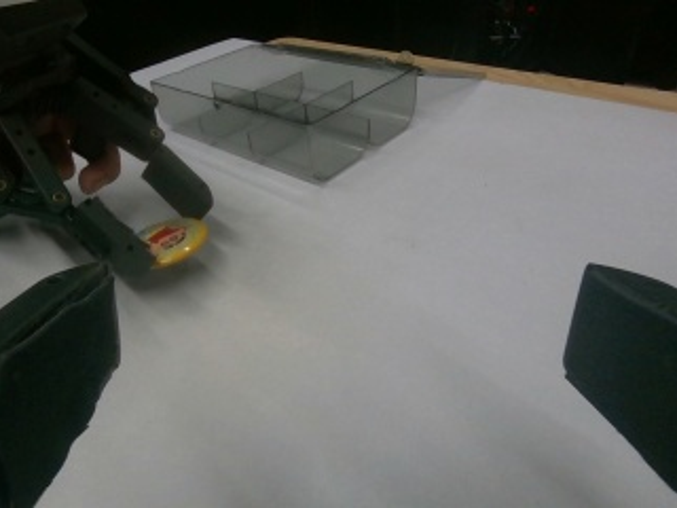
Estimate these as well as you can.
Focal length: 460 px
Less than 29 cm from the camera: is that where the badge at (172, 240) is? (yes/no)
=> Yes
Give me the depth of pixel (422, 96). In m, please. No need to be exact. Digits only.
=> 0.41
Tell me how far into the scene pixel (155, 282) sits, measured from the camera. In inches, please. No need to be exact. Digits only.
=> 9
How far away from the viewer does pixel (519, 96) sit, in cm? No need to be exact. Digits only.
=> 40
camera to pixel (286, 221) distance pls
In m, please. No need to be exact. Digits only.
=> 0.27
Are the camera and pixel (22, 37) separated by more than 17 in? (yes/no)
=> No
